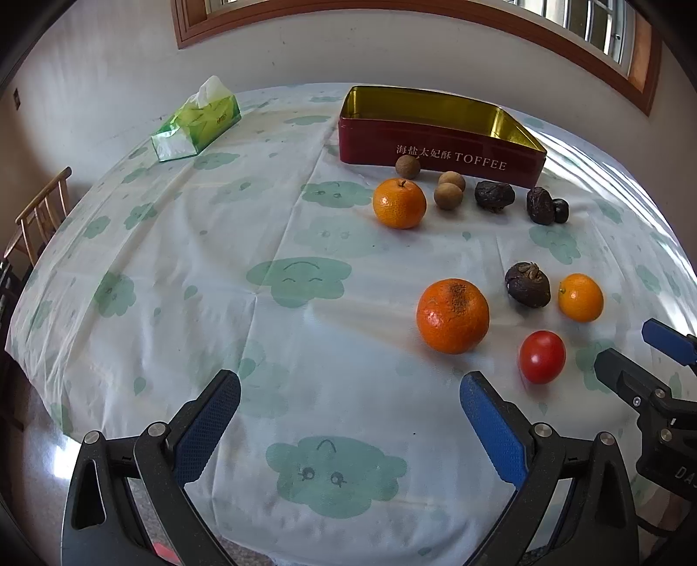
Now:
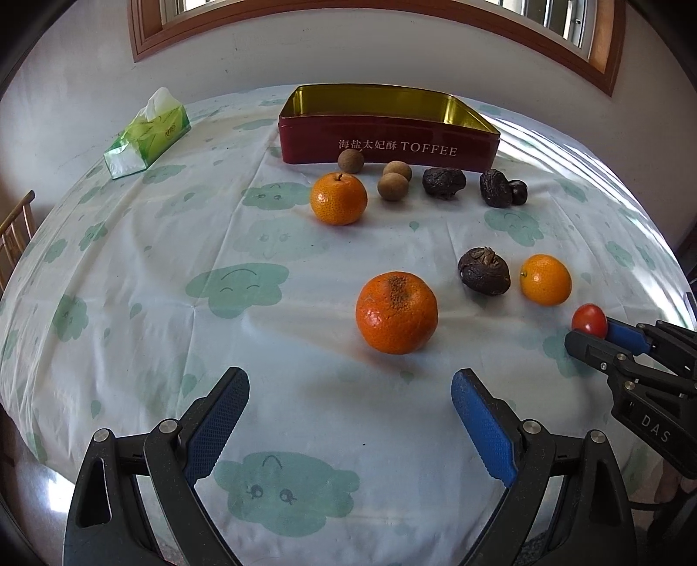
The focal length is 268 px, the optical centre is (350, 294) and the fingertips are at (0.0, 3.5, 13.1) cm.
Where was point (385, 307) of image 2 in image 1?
[447, 310]
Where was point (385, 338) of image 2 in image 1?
[444, 338]
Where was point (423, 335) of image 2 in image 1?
[476, 339]
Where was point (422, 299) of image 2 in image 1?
[478, 306]
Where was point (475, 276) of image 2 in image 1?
[521, 289]
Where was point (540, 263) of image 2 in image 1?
[578, 282]
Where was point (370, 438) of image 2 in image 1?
[420, 428]
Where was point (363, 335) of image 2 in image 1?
[421, 333]
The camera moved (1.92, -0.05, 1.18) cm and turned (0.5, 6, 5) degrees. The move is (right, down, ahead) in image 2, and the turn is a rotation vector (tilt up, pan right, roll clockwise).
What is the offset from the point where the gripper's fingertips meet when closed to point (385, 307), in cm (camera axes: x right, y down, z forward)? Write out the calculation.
Same point in image 1: (447, 310)
Lens distortion: too large to triangulate
Depth ≈ 12.0 cm
Right of the camera = (x − centre x) × depth / focal length = (385 − 350) × 12.0 / 268 = 1.6 cm
Down from the camera = (y − centre y) × depth / focal length = (307 − 294) × 12.0 / 268 = 0.6 cm
Offset = (right, down, depth) − fingertips = (1.6, 0.6, 12.0) − (0.0, 3.5, 13.1) = (1.6, -2.9, -1.1) cm
Would the fingertips close on that exact spot? no
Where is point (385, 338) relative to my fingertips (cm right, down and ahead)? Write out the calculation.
Same point in image 1: (444, 338)
Lens distortion: too large to triangulate
Depth ≈ 12.0 cm
Right of the camera = (x − centre x) × depth / focal length = (385 − 350) × 12.0 / 268 = 1.6 cm
Down from the camera = (y − centre y) × depth / focal length = (338 − 294) × 12.0 / 268 = 2.0 cm
Offset = (right, down, depth) − fingertips = (1.6, 2.0, 12.0) − (0.0, 3.5, 13.1) = (1.6, -1.5, -1.1) cm
Would the fingertips close on that exact spot? maybe
